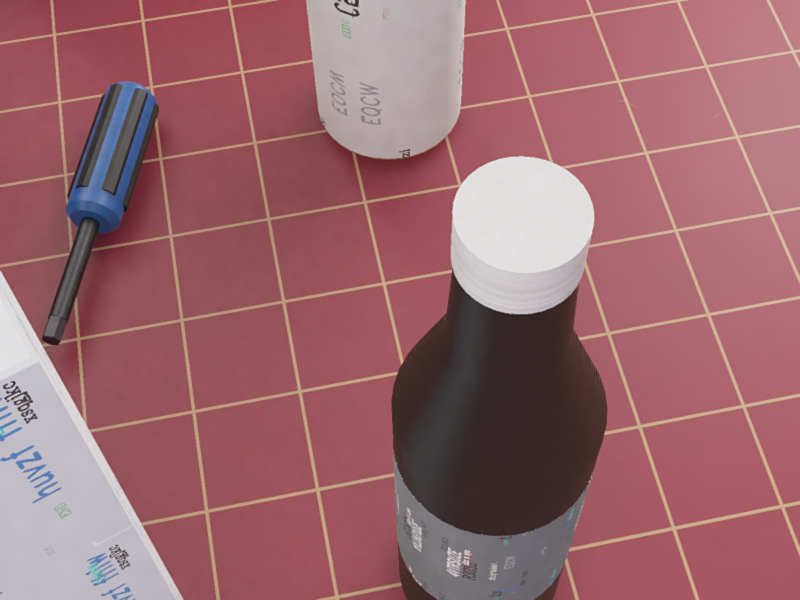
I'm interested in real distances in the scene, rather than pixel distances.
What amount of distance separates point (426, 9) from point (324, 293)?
4.97 inches

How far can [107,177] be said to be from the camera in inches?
20.61

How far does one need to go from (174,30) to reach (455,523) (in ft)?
1.129

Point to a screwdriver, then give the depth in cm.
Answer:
(102, 185), 52.2 cm

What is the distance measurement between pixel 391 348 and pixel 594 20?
0.206 metres

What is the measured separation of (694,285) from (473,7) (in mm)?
184

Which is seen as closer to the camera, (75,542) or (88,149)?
(75,542)

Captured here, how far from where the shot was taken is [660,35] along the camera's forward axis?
0.592 meters

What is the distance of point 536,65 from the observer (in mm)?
583

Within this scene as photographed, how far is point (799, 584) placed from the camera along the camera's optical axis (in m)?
0.453

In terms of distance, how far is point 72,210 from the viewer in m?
0.521

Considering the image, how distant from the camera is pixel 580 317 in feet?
1.682

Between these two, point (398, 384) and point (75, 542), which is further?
point (398, 384)

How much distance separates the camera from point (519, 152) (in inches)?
21.93

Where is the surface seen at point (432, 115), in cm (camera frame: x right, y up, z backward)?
(1.4, 8.0, -53.4)

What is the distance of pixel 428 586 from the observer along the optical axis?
1.335ft

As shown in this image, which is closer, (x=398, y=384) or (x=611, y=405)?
(x=398, y=384)

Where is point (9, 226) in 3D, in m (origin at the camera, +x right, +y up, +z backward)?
(-0.172, 0.032, -0.540)
